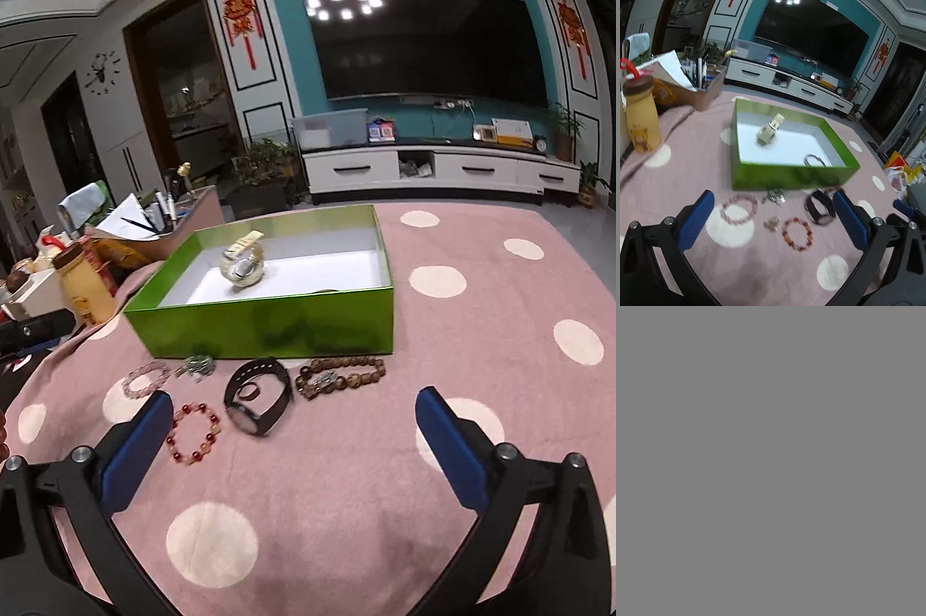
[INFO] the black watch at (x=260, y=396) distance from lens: 0.25 m
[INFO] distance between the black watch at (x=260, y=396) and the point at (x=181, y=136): 3.28 m
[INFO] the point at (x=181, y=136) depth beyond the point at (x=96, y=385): 2.25 m
